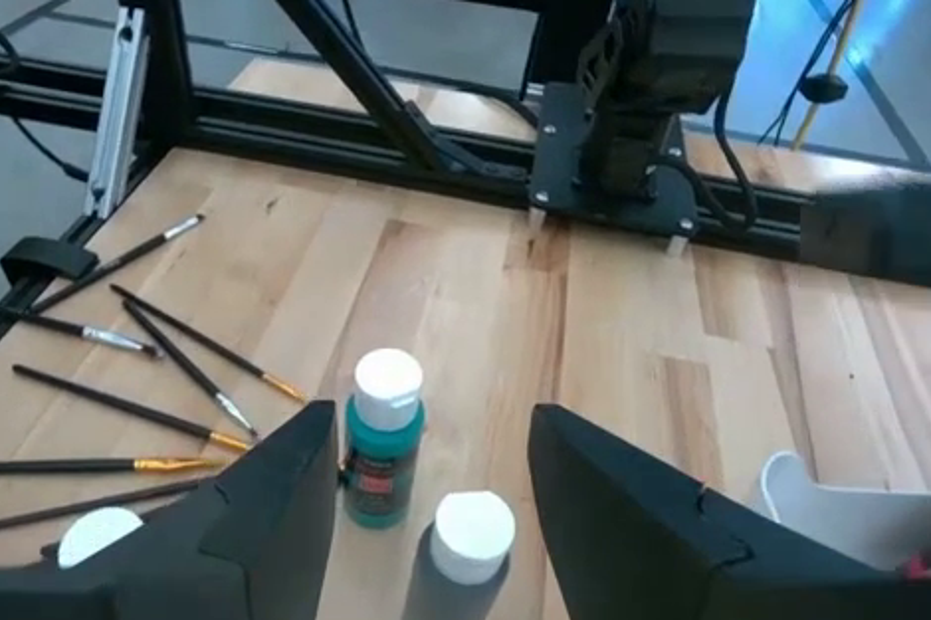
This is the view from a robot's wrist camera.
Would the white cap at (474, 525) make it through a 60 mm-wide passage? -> Yes.
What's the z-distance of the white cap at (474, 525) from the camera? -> 214 mm.
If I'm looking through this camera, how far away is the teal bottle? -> 253 mm.
